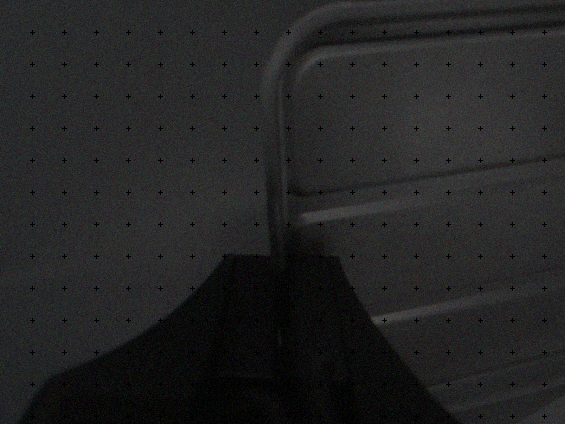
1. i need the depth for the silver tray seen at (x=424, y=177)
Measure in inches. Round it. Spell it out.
Five inches.
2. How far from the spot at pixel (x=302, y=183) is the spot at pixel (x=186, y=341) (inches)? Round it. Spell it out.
Two inches.
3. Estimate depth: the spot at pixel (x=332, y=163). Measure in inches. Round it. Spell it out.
Five inches.
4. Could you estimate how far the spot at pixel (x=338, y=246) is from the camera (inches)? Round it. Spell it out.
Five inches.
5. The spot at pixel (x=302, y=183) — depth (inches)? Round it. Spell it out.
Five inches.
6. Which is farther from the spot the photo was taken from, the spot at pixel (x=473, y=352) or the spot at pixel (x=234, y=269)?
The spot at pixel (x=473, y=352).
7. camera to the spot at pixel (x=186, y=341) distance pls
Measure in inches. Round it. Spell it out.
Three inches.
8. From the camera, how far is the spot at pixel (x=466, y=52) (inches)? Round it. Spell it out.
Five inches.
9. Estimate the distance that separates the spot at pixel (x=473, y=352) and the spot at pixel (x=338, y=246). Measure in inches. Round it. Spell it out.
Three inches.
